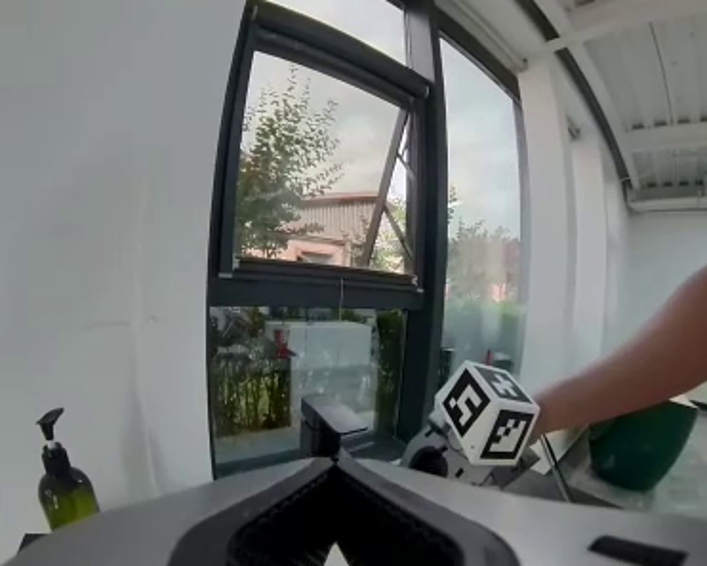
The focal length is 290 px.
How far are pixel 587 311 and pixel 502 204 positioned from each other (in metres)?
1.222

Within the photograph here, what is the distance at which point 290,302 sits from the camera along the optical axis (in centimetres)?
74.1

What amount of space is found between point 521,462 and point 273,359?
0.761 metres

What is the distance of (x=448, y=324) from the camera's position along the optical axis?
134.1cm

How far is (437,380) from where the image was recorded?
3.320 feet

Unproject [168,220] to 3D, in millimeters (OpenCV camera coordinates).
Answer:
(-255, -94, 357)

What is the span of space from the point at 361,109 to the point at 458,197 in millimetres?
644

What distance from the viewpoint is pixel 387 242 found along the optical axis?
102.3 centimetres

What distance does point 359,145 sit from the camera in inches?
38.29

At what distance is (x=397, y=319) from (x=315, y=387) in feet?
1.339

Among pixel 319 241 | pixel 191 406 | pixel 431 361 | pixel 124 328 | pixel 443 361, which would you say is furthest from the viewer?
pixel 443 361

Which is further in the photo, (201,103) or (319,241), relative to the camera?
(319,241)

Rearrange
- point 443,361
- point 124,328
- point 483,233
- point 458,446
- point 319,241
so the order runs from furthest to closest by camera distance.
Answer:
point 483,233, point 443,361, point 319,241, point 124,328, point 458,446

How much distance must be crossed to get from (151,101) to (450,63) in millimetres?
1633

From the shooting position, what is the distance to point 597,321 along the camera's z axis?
74.55 inches

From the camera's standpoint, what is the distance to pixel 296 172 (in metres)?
0.839

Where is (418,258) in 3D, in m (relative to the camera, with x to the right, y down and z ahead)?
(0.231, -0.091, 1.026)

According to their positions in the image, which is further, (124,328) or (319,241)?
(319,241)

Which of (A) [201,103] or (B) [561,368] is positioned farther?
(B) [561,368]

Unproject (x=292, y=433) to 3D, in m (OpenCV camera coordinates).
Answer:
(-0.214, 0.532, 0.915)

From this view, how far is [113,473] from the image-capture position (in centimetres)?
28.4

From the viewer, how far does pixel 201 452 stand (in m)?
0.365

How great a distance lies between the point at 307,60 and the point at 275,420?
1.219 metres
